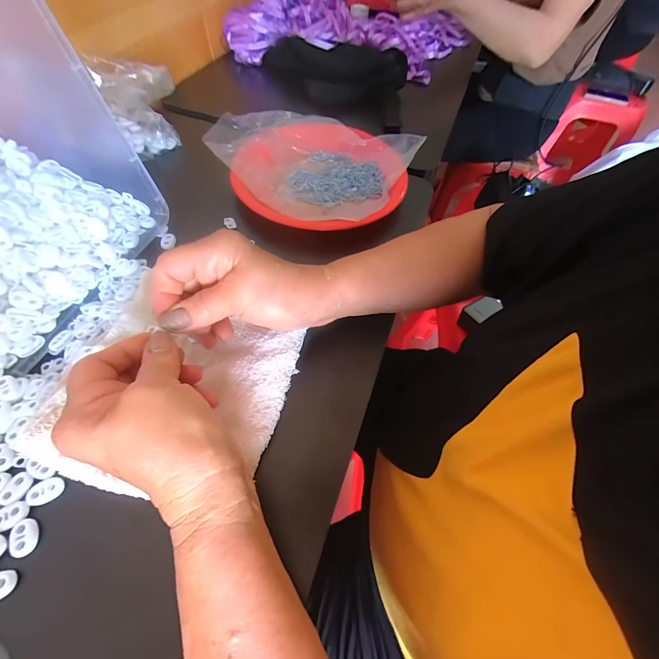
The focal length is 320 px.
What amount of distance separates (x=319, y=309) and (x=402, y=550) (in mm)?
202

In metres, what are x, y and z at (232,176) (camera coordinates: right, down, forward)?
(-0.122, -0.192, 0.402)

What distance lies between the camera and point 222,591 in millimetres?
153

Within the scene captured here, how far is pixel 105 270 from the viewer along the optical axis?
0.326 meters

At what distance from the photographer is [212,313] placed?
0.729 ft

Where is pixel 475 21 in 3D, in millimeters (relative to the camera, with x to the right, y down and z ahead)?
(305, -645, 668)

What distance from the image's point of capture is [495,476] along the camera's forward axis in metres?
0.194

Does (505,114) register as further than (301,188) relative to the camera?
Yes

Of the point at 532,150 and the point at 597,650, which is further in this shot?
the point at 532,150

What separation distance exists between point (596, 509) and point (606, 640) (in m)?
0.048

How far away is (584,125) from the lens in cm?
177.1

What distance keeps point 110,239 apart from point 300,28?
569mm

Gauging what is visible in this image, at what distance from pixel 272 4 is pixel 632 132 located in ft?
5.722

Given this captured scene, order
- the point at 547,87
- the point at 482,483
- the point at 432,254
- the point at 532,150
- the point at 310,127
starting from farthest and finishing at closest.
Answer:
the point at 532,150
the point at 547,87
the point at 310,127
the point at 432,254
the point at 482,483

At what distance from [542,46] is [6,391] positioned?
3.566 ft

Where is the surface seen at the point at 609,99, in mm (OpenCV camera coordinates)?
(1236, -1016, 1411)

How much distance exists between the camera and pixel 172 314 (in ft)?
0.728

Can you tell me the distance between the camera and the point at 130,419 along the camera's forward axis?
0.162m

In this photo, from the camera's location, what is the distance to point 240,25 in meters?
0.600

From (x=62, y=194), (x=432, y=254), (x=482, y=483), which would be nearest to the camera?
(x=482, y=483)

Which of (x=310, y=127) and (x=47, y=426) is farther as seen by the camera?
(x=310, y=127)

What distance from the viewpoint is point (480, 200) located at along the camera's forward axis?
2.851ft

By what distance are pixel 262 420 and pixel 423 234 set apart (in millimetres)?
234
